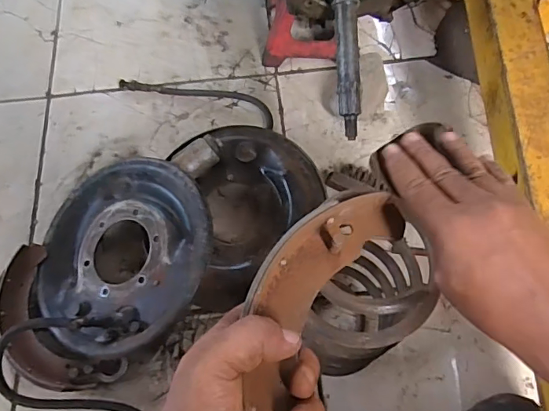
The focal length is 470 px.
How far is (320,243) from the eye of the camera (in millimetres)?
323

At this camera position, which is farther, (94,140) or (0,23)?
(0,23)

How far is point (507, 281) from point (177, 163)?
498 mm

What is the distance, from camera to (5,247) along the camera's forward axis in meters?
0.72

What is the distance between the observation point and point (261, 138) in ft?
2.38

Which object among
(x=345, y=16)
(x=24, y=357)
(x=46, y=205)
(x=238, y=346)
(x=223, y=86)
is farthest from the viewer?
(x=223, y=86)

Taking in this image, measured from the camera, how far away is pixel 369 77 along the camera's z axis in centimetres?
75.6

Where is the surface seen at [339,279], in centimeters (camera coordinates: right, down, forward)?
(9.7, 11.0, 70.9)

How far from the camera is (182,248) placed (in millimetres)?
637

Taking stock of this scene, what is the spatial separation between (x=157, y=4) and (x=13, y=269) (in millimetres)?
539

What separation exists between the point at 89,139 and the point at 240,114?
10.09 inches

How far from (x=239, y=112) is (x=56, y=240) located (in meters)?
0.35

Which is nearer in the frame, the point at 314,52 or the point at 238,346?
the point at 238,346

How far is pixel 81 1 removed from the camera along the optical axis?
90.8 centimetres

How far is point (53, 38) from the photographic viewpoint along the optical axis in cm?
87.7

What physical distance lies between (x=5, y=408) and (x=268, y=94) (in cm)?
60.4

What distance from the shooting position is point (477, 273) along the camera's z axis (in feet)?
0.90

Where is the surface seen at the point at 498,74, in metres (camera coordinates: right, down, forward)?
(0.304, -0.179, 0.636)

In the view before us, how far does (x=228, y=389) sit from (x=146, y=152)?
0.61 meters

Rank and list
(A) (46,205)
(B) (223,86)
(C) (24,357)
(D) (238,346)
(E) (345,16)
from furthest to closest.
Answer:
(B) (223,86) → (A) (46,205) → (C) (24,357) → (E) (345,16) → (D) (238,346)

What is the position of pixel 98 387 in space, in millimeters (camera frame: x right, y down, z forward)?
(-234, 241, 643)

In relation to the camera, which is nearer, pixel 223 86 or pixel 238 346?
pixel 238 346

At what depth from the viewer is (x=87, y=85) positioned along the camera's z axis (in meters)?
0.83
